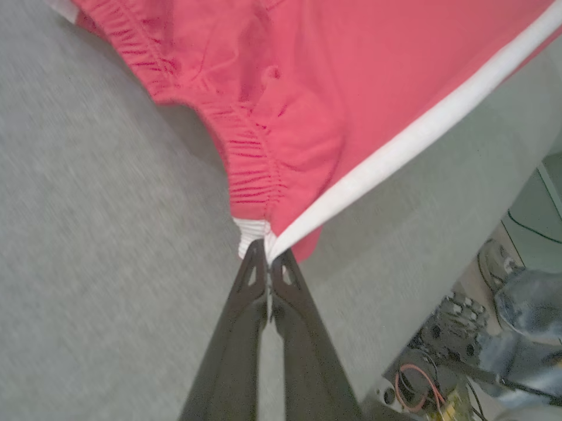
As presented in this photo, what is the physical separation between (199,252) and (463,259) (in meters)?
0.268

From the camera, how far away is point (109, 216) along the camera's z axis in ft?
0.472

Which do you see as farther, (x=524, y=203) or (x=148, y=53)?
(x=524, y=203)

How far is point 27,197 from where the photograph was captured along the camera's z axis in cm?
13.0

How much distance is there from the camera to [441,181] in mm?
269

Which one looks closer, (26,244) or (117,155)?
(26,244)

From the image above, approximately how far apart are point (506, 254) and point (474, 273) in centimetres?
13.1

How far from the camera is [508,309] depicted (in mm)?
725

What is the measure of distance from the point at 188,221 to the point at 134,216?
0.093ft

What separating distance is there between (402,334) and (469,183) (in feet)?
0.551

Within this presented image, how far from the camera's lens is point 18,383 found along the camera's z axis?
0.384ft

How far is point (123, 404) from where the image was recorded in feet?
0.442

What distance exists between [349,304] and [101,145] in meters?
0.187

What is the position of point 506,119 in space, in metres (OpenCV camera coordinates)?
(0.267, -0.108, 0.345)

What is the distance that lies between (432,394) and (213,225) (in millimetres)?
558

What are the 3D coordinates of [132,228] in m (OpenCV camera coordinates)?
(-0.079, 0.009, 0.148)

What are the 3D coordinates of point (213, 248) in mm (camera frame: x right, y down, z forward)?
(-39, 22, 165)

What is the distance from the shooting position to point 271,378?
165 millimetres

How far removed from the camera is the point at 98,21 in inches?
5.15

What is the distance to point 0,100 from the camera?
5.21 inches

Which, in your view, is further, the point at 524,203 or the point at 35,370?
the point at 524,203
